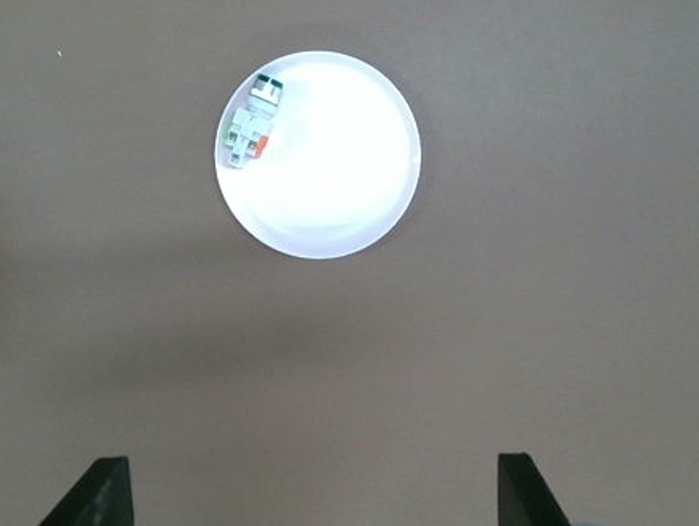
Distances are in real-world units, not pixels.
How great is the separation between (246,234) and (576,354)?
0.336m

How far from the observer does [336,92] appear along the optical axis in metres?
0.559

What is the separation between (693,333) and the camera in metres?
0.596

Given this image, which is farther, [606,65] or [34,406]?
[34,406]

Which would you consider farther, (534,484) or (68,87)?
(68,87)

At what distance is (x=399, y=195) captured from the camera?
1.873ft

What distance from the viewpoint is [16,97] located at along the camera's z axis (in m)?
0.563

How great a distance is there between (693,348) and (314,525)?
41.2cm

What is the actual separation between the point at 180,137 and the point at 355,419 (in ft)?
1.036

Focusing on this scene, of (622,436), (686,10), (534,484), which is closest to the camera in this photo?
(534,484)

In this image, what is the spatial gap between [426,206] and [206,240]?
0.208 m

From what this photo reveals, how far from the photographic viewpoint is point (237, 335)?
601 mm

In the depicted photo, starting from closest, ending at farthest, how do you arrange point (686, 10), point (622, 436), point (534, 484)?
point (534, 484) < point (686, 10) < point (622, 436)

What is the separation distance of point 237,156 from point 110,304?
0.194m

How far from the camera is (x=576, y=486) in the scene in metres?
0.624

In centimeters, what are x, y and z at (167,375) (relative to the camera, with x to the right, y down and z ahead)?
(-17.6, 10.9, 60.8)

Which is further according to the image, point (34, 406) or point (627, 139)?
point (34, 406)

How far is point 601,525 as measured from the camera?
0.631 meters

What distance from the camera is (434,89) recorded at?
1.835 ft

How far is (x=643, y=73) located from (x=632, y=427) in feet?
1.113

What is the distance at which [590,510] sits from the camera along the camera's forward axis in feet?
2.060

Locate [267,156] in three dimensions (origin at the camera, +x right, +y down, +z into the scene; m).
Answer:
(-0.075, -0.098, 0.571)

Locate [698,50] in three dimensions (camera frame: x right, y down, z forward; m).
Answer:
(0.316, -0.192, 0.549)
